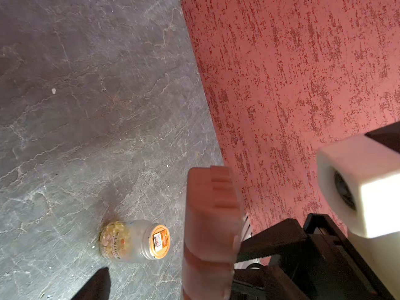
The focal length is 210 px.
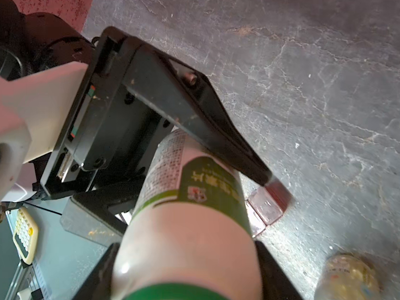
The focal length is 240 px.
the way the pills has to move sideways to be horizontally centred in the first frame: right.
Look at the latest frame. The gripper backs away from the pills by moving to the left.
